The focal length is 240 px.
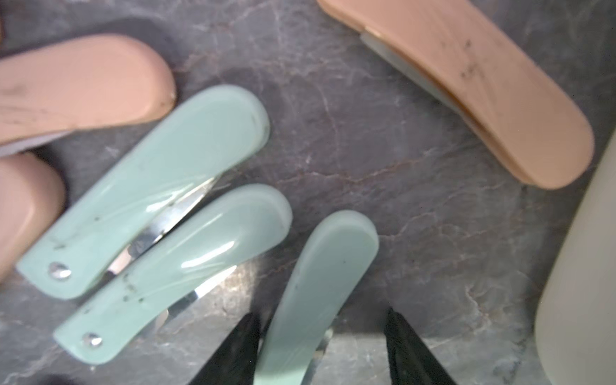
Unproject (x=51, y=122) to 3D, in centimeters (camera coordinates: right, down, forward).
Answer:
(-7.4, -1.9, 7.2)

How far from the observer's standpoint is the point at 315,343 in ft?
0.302

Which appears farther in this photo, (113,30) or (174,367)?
(174,367)

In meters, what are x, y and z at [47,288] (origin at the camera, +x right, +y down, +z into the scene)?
(-0.089, 0.031, 0.085)

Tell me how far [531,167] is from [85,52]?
0.435 feet

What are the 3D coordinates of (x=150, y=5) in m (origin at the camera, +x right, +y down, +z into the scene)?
(-0.046, -0.051, 0.072)

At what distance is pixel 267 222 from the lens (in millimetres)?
75

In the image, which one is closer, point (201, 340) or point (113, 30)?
point (113, 30)

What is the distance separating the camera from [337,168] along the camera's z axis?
0.081m

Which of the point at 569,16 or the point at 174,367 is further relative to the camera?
the point at 174,367

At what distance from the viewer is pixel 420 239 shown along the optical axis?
85mm

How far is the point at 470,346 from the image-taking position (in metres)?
0.095

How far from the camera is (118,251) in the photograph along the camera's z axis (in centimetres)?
8.2

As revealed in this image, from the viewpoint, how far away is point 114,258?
0.275 ft

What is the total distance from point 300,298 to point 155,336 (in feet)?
0.203

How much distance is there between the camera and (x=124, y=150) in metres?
0.081

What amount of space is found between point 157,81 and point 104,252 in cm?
5.5

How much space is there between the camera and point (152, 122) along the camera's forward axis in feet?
0.259

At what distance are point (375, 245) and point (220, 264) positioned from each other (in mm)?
53

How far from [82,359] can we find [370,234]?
0.379ft

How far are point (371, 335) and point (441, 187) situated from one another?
6.1 centimetres
